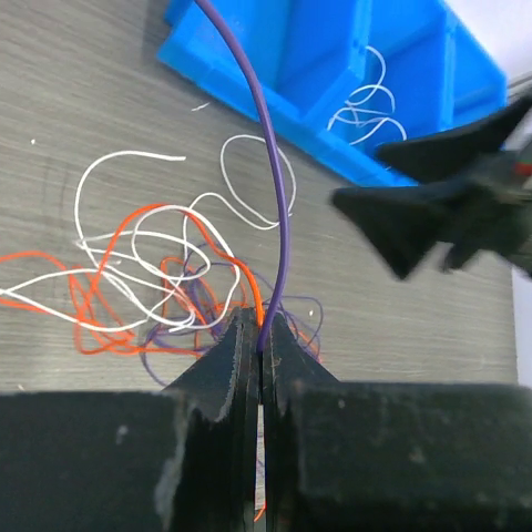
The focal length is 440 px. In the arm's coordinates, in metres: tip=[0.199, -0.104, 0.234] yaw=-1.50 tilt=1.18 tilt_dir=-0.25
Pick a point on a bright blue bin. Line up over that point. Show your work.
Bright blue bin: at (305, 44)
Where the gripper would land: (76, 338)
Error right in the image ≈ 0.193 m
Error up in the image ≈ 0.311 m
Image right, in the arm's axes = (cos(yaw), sin(yaw)) = (cos(-1.50), sin(-1.50)) = (0.071, -0.997)
Image up, in the arm's axes = (-sin(yaw), cos(yaw)) = (0.997, 0.071)
Move = error right × image right + error up × image up = 0.193 × (0.071, -0.997) + 0.311 × (0.997, 0.071) = (0.324, -0.170) m
New position = tip + move = (0.199, -0.104) + (0.324, -0.170) = (0.523, -0.274) m
Distance to move = √(0.324² + (-0.170)²) = 0.366 m
Lined up to begin with (within 0.02 m)? 0.366 ≥ 0.02, so no
